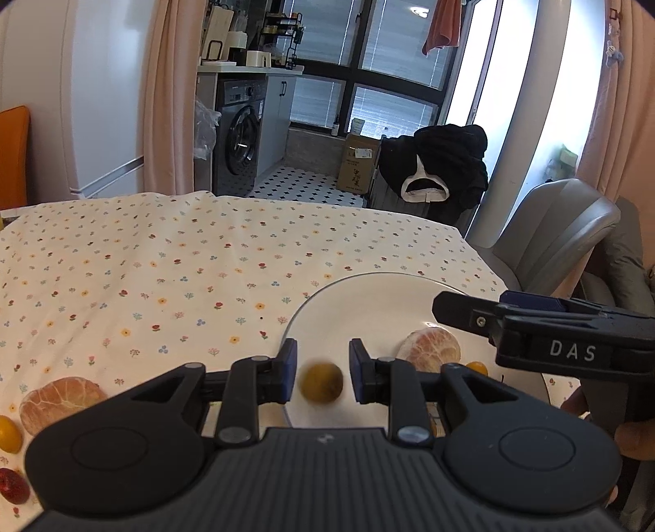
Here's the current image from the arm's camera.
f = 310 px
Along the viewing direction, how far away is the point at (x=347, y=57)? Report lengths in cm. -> About 210 centimetres.
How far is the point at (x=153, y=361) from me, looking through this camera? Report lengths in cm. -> About 18 centimetres.
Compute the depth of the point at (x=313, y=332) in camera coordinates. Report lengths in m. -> About 0.20 metres.
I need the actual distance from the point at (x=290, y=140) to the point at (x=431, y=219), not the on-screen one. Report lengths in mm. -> About 1840 millimetres.
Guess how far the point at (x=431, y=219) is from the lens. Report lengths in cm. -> About 112 centimetres.
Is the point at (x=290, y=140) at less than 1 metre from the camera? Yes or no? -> No.
